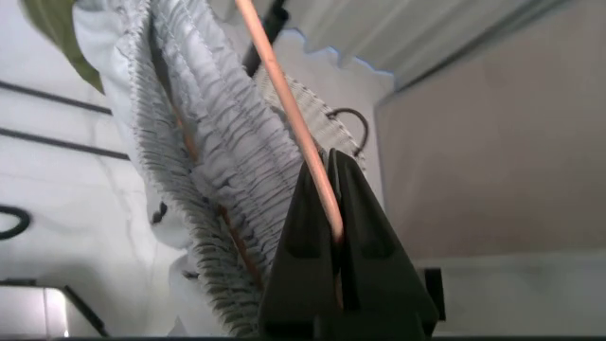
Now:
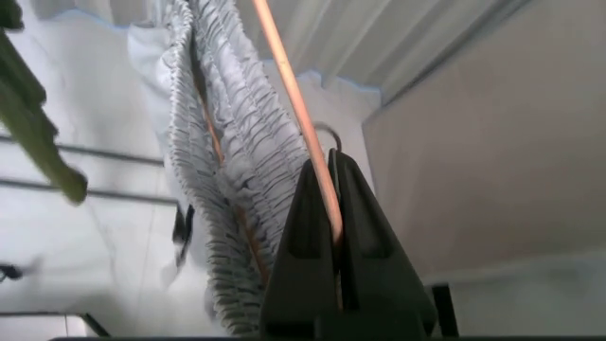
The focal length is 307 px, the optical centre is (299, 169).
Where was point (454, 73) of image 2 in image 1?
[474, 69]
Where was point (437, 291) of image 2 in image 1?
[430, 276]
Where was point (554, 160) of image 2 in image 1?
[562, 166]
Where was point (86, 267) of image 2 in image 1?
[102, 227]
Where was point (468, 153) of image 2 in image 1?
[478, 150]
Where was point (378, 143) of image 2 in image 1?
[387, 129]
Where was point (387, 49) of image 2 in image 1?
[409, 36]
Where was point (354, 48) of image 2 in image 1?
[377, 31]
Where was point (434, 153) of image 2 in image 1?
[444, 146]
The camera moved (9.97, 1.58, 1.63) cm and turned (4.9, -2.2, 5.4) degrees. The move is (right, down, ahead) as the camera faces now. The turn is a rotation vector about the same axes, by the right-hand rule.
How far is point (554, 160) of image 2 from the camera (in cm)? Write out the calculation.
Match in image 1: (562, 166)
Lens distortion: too large to triangulate
Estimated depth ≈ 85.1 cm
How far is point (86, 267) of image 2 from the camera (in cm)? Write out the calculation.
Match in image 1: (102, 227)
Lens distortion: small
Without the rotation = (102, 227) rotated by (-4.9, 2.2, -5.4) degrees = (122, 271)
Disparity in x = 122 - 86 = 36 px
Pixels from centre = 122 - 299 = -177 px
Depth = (focal length * move right - pixels from centre * move ahead) / disparity = (307 * 9.97 - (-177) * 1.63) / 36 = (3060.79 - (-288.51)) / 36 = 3349.3 / 36 = 93.0 cm
